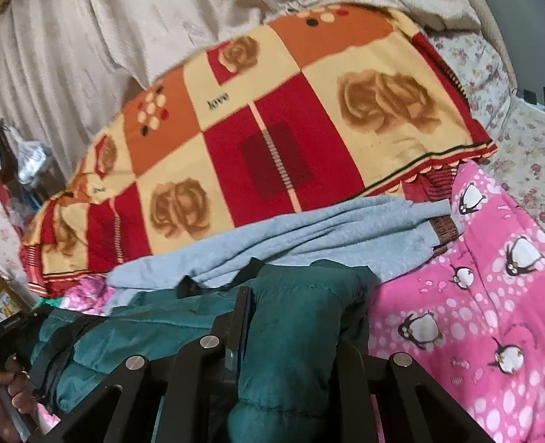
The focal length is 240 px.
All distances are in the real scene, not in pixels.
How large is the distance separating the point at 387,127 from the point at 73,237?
2.976 ft

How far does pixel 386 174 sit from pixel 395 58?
0.24 meters

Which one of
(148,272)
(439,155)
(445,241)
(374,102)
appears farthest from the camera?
(148,272)

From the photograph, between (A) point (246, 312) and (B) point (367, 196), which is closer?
(A) point (246, 312)

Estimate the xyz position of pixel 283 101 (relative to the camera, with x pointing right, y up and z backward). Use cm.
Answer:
(2.5, 24.7, -46.0)

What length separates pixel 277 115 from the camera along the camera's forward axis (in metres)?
0.47

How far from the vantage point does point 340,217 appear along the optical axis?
1.375ft

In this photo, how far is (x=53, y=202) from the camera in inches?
25.15

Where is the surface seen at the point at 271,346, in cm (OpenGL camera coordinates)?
(0.0, -4.2, -7.5)

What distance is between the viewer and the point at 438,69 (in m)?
0.32

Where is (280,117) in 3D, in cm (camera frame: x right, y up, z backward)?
(1.8, 21.2, -46.7)

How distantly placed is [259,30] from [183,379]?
65.8 cm

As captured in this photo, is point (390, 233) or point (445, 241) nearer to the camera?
point (445, 241)

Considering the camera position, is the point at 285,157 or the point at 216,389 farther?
the point at 285,157

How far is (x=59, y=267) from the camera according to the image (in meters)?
0.55

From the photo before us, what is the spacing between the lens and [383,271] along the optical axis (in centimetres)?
31.4

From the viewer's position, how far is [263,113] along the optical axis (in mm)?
479

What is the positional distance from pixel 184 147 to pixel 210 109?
0.370 feet

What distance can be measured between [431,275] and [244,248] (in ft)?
1.09

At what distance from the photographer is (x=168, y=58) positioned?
61.3 cm

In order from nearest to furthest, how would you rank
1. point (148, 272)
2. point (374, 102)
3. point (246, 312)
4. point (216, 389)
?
point (216, 389) < point (246, 312) < point (374, 102) < point (148, 272)

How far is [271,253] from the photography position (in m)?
0.45

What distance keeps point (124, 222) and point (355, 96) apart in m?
0.69
